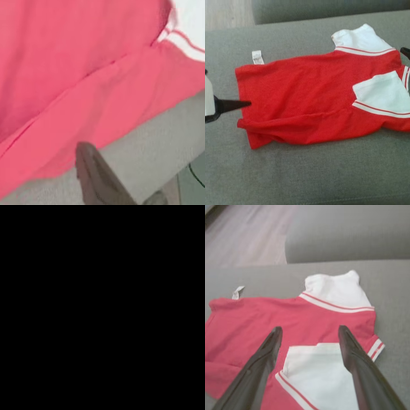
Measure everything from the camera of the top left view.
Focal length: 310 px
<question>How big is the depth gap between point 192,93 and the garment at 4,13? No need to be exact.</question>
<answer>Close to 172 mm.</answer>
<question>Less than 500 mm from the camera: is that where point 181,91 is? (yes/no)</question>
<answer>yes</answer>
<question>What's the depth of point 194,185 in this frame? No need to be exact.</question>
<answer>Depth: 1180 mm.</answer>
<question>Distance between point 199,45 and the garment at 4,13 please
No need to be exact.</question>
<answer>About 237 mm apart.</answer>
<question>Please determine whether point 37,192 is closer to the camera than point 203,10. (yes/no)</question>
<answer>yes</answer>
<question>What's the distance to point 199,45 from the camera position? No need to be exact.</question>
<answer>Approximately 368 mm.</answer>
<question>How far off is point 203,10 from point 93,35? No need to be exact.</question>
<answer>The distance is about 165 mm.</answer>
<question>Is distance camera to point 93,35 smaller than 600 mm? (yes/no)</question>
<answer>yes</answer>
